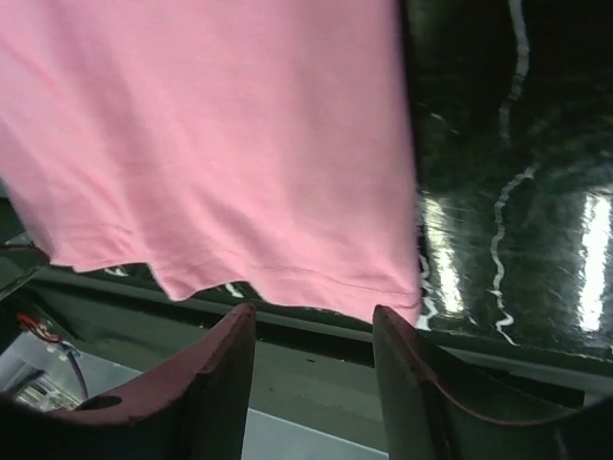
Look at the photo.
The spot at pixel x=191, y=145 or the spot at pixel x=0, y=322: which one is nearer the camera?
spot at pixel x=191, y=145
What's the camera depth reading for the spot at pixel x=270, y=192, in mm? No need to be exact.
170
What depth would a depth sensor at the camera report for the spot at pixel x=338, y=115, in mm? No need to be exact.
134
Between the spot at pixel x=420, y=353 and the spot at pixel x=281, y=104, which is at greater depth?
spot at pixel x=281, y=104
